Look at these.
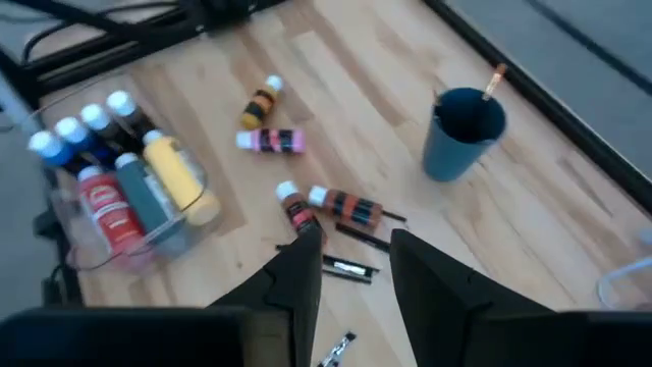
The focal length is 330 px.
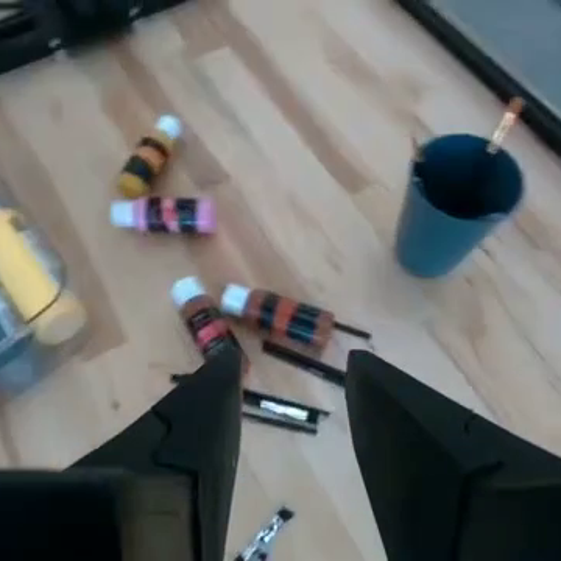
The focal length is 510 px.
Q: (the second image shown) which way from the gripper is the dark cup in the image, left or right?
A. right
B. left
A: A. right
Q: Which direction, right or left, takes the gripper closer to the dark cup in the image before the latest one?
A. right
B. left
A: A. right
